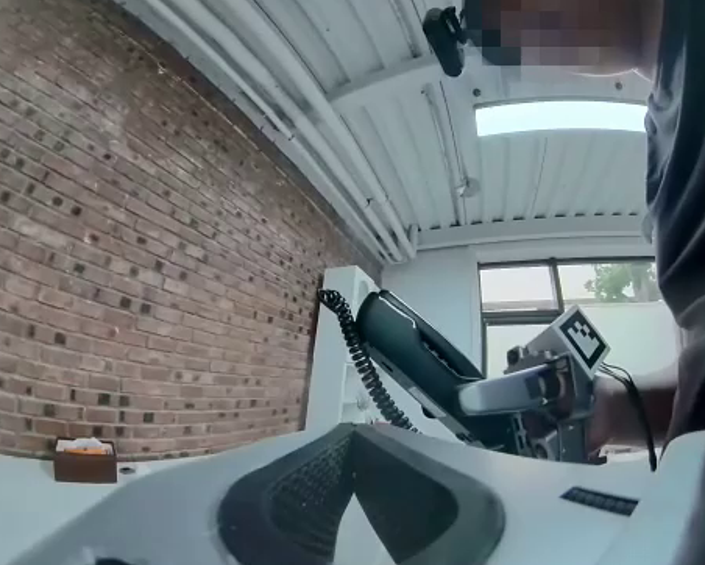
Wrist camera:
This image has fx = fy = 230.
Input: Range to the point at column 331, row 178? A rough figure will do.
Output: It's about 1.8 metres away.
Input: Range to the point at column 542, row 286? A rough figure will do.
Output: It's about 2.4 metres away.
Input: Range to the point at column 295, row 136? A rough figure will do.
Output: It's about 1.4 metres away.
